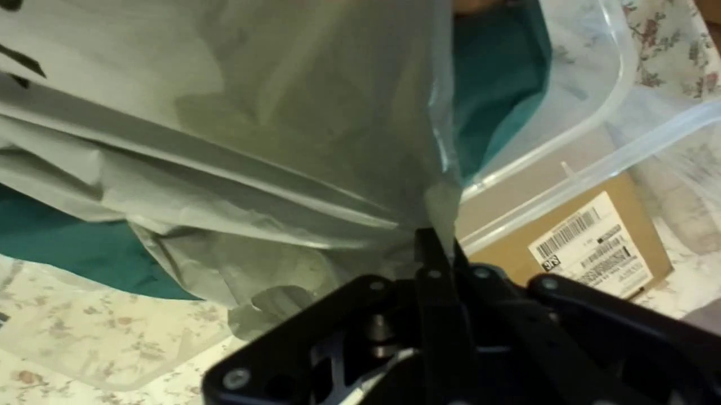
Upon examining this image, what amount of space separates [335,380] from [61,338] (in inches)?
35.21

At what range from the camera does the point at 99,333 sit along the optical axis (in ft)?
2.55

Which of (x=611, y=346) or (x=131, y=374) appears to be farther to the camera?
(x=131, y=374)

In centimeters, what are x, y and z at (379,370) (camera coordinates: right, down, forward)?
(0.5, 4.8, 12.0)

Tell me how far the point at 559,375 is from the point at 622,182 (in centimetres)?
44.3

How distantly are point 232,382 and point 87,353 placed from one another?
0.93 meters

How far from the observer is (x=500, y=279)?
126 millimetres

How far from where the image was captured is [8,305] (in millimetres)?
707

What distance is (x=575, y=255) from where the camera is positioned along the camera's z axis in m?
0.47

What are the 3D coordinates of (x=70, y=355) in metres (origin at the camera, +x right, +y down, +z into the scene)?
(-0.572, 0.294, 0.806)

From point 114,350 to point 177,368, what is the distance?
0.13m

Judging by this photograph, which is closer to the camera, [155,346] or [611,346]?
[611,346]

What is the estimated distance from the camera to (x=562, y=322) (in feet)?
0.37

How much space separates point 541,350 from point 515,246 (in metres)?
0.39

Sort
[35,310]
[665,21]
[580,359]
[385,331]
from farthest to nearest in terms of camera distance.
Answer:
[35,310] → [665,21] → [385,331] → [580,359]

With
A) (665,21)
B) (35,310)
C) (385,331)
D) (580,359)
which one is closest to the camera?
(580,359)

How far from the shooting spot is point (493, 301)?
111 millimetres

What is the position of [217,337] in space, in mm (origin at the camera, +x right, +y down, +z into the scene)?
(-287, 259, 809)

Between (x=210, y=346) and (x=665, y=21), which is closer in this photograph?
(x=665, y=21)

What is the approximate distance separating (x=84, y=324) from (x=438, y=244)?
0.83 metres

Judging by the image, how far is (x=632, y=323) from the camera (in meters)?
0.10

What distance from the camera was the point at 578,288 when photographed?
11.9 cm

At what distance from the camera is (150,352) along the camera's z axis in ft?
2.72
